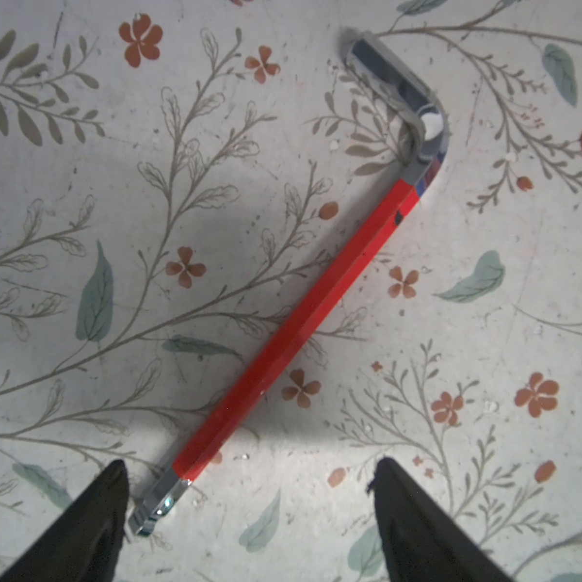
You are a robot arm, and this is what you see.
(1) Forward gap along the gripper's axis between gripper tips and the red hex key at (x=293, y=332)? (Unit: meters)
Solution: 0.037
(2) How much left-right adjustment before the fingers are lined up with the red hex key at (x=293, y=332)? (Unit: meters)
Solution: right 0.016
(3) How far do you have to raise or lower the gripper, in its own frame, to point straight at the red hex key at (x=293, y=332)? (Unit: meters)
Solution: up 0.023
